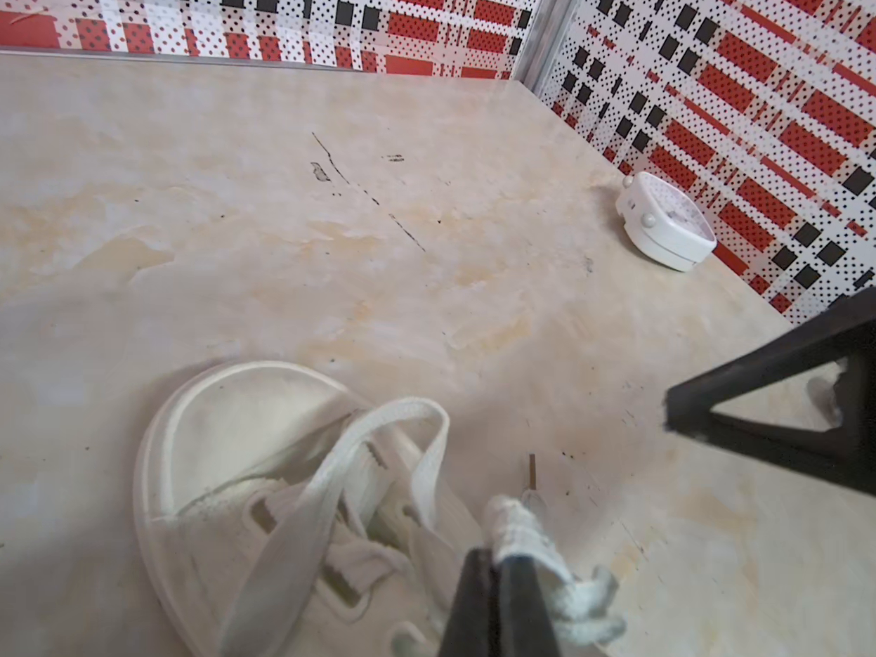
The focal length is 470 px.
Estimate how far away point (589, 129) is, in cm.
67.8
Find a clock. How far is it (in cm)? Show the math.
Position in the image: (667, 233)
Edges: (622, 188), (705, 259)
Apparent size = sqrt((705 - 622)**2 + (259 - 188)**2) = 109 px
True size ~ 10.2 cm
Depth = focal length * true size / apparent size = 470 * 10.2 / 109 = 44.0 cm
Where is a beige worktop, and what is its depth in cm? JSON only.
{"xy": [107, 216], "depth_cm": 26.5}
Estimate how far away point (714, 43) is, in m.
0.54
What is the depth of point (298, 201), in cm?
33.3
